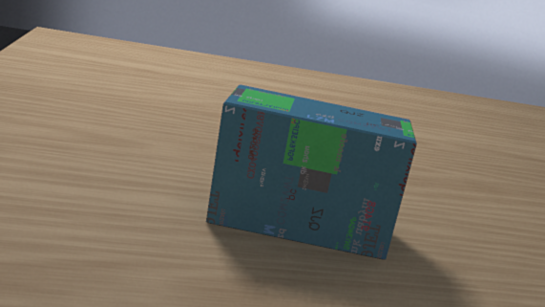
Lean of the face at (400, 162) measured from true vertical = 0°
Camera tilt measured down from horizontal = 20°
